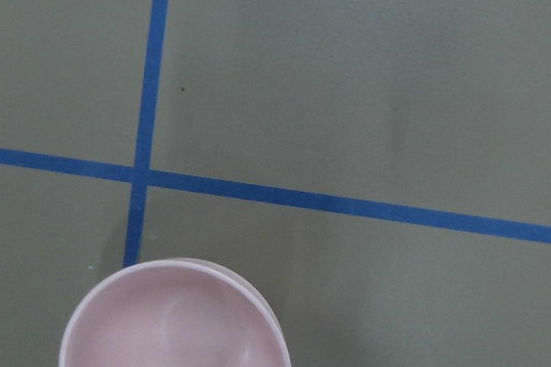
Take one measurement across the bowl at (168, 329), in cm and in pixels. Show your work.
Real size: about 9.9 cm
Opposite edges: (65, 330), (280, 330)
Size in pixels = 280 - 65 = 215 px
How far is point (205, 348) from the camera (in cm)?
25.5
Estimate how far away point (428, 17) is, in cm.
27.2
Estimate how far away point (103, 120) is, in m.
0.288
